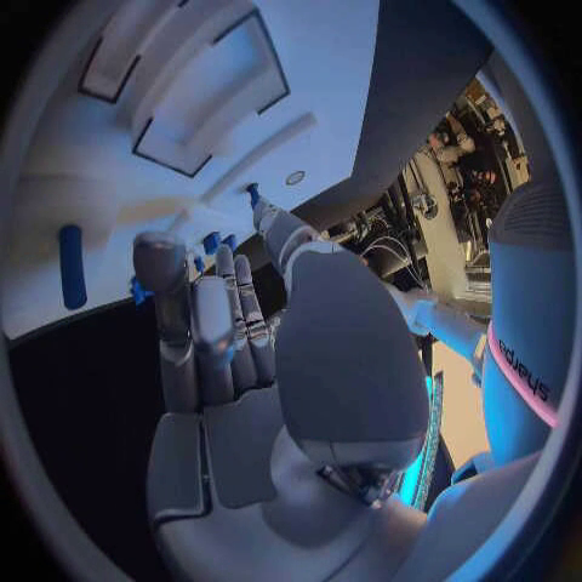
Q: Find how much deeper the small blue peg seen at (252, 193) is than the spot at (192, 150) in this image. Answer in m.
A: 0.078
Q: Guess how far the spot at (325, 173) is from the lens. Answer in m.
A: 0.197
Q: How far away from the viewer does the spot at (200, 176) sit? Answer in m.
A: 0.105
